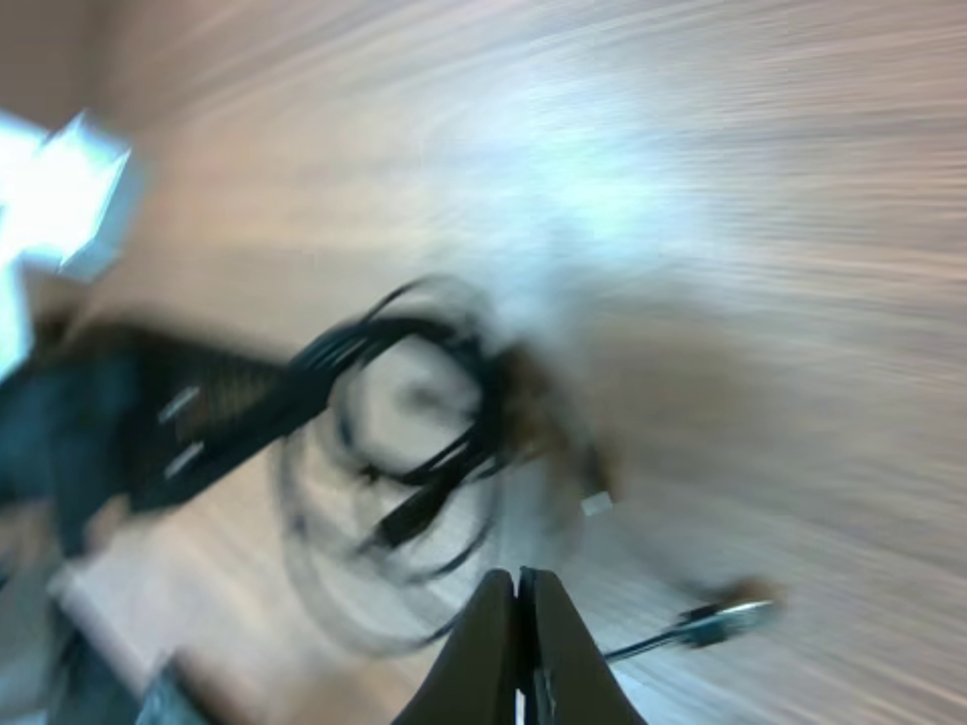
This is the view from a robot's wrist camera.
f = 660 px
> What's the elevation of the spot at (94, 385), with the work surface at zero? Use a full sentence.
Relative to the work surface, the height of the spot at (94, 385) is 173mm.
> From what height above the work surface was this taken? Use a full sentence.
The lens's height over the work surface is 238mm.
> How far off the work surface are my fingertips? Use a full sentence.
To bring its tips level with the work surface, the hand must descend 164mm.
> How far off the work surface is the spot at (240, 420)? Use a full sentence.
The spot at (240, 420) is 122mm above the work surface.
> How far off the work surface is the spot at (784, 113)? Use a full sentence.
Relative to the work surface, the height of the spot at (784, 113) is 0mm.
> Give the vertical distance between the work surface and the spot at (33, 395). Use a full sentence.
Relative to the work surface, the height of the spot at (33, 395) is 186mm.
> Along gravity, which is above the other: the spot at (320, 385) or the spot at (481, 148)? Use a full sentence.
The one that's higher is the spot at (320, 385).
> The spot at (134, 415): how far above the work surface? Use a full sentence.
The spot at (134, 415) is 158mm above the work surface.
